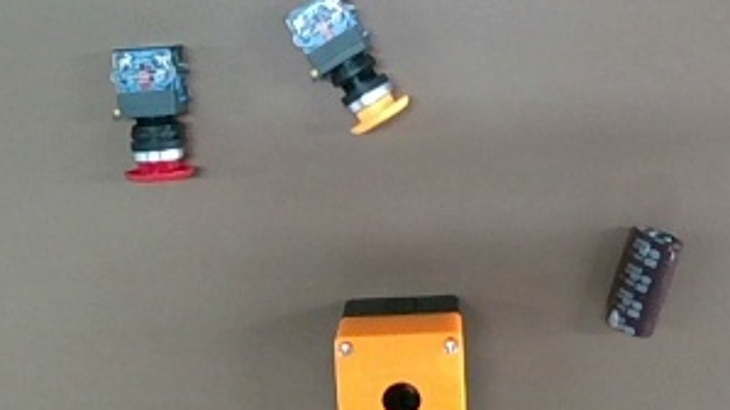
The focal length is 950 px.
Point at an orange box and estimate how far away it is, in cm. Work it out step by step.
Pixel: (396, 345)
Edge pixels: (338, 384), (465, 378)
Size in pixels = sqrt((465 - 338)**2 + (384 - 378)**2) = 127 px
True size ~ 7.1 cm
Depth = focal length * true size / size in pixels = 950 * 7.1 / 127 = 53.1 cm
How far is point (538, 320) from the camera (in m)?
0.59
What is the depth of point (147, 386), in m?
0.59
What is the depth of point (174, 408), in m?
0.59
